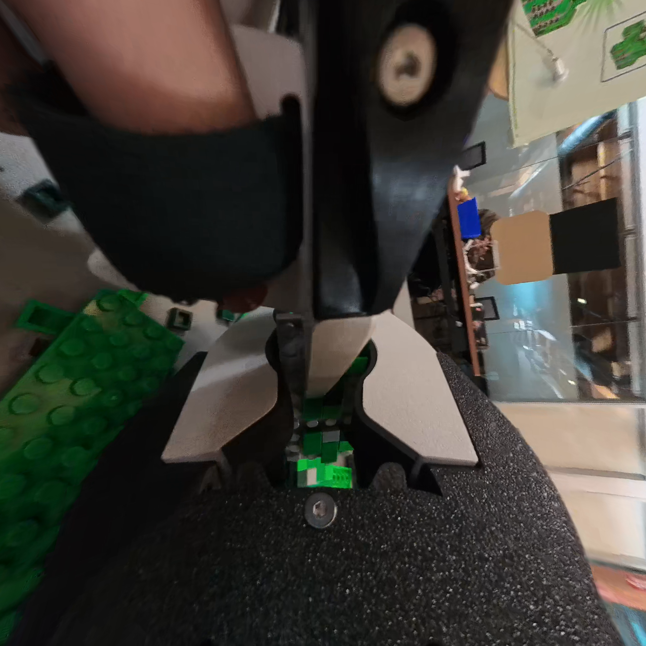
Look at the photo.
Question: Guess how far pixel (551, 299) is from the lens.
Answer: 10.3 feet

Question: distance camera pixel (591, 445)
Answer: 10.8 feet

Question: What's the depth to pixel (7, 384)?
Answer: 0.2 feet

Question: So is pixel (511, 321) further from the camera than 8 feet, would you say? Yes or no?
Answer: yes

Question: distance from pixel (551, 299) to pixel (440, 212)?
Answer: 8.5 feet

